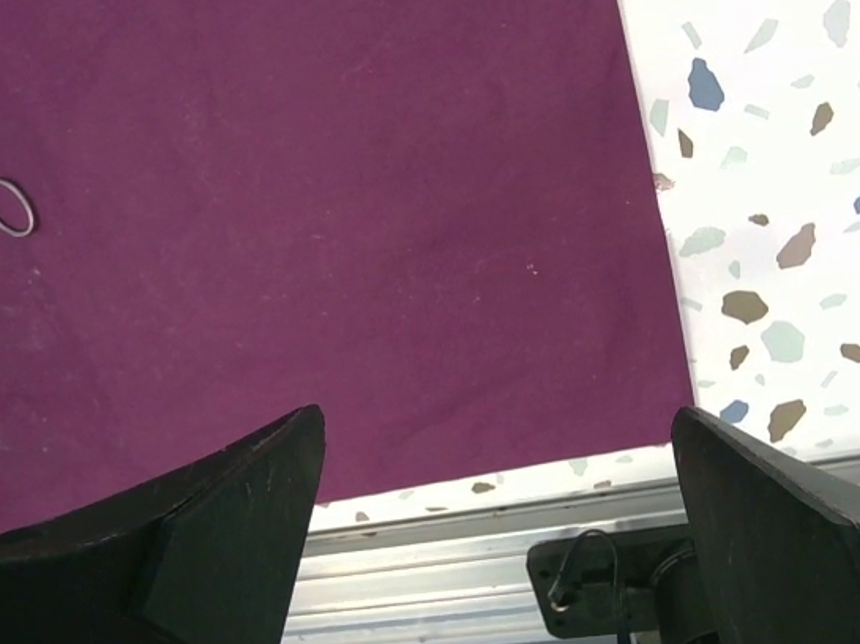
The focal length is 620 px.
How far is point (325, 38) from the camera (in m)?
0.26
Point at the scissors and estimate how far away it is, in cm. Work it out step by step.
Location: (26, 231)
Endpoints: (11, 182), (11, 234)
Span in the image = 234 - 182 = 52 px
True span ~ 2.7 cm
Depth = focal length * true span / span in the image = 620 * 2.7 / 52 = 32.2 cm
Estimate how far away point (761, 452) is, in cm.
11.0
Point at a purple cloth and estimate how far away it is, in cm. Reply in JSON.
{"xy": [349, 187], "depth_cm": 28.1}
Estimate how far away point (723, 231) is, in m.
0.27
